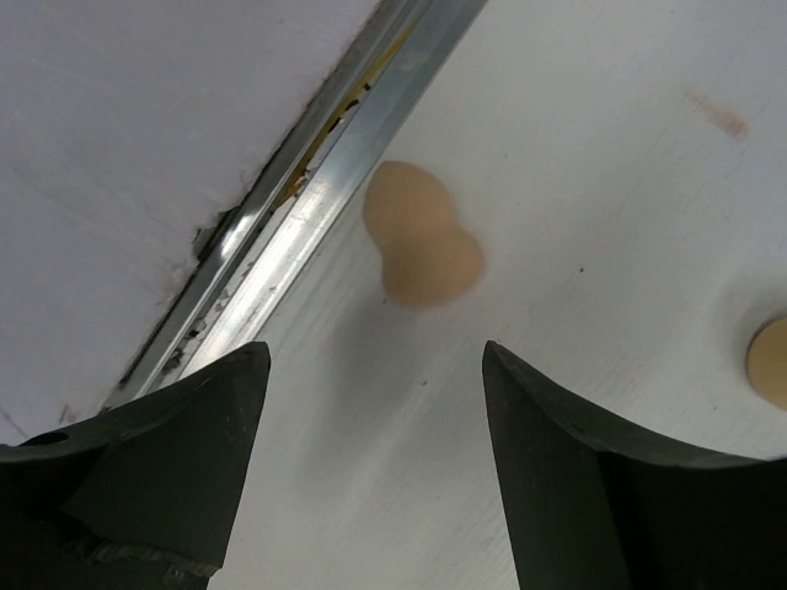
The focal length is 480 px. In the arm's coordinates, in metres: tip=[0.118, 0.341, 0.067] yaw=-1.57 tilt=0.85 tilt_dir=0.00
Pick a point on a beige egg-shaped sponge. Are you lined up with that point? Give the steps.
Beige egg-shaped sponge: at (766, 359)
Going straight down, the gripper lands at: (379, 336)
Error right in the image ≈ 0.148 m
Error up in the image ≈ -0.006 m
Image right, in the arm's axes = (cos(yaw), sin(yaw)) = (cos(-1.57), sin(-1.57)) = (0.001, -1.000)
Image up, in the arm's axes = (-sin(yaw), cos(yaw)) = (1.000, 0.001)
Move = error right · image right + error up · image up = 0.148 · (0.001, -1.000) + (-0.006) · (1.000, 0.001) = (-0.006, -0.148) m
Goal = tip + move = (0.118, 0.341) + (-0.006, -0.148) = (0.112, 0.193) m
Distance to move = √((-0.006)² + (-0.148)²) = 0.148 m
Lined up (within 0.02 m)? 0.148 ≥ 0.02, so no
